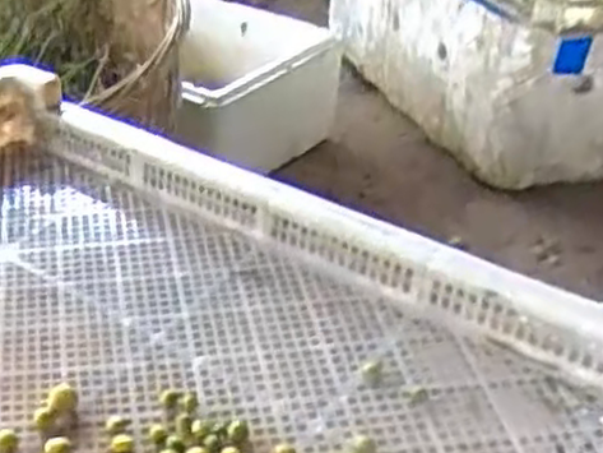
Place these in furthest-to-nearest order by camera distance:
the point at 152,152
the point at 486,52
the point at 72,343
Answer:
1. the point at 486,52
2. the point at 152,152
3. the point at 72,343

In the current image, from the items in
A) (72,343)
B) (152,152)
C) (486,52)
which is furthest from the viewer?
(486,52)

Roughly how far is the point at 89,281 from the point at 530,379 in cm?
29.4

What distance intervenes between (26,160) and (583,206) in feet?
3.144

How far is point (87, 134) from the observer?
0.765m

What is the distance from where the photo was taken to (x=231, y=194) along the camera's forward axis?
0.717m

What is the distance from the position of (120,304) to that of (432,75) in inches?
43.46

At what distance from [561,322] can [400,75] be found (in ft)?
4.026

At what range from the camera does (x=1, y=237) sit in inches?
27.49

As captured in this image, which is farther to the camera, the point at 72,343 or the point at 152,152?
the point at 152,152

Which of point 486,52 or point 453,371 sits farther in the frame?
point 486,52

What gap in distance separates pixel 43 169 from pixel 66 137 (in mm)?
34

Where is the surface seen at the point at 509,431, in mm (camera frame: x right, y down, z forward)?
(111, 115, 575)

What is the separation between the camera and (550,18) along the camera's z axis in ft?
4.083

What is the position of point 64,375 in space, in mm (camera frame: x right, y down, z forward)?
(-151, 96, 582)

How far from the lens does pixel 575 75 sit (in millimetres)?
1464

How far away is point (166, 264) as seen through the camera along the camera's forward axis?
2.241 feet

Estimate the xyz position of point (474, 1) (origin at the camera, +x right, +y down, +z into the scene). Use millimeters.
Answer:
(244, -334, 1463)

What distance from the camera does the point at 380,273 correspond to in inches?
26.17

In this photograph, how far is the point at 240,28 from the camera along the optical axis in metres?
1.607

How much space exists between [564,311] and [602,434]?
2.98 inches

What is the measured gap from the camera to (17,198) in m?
0.743
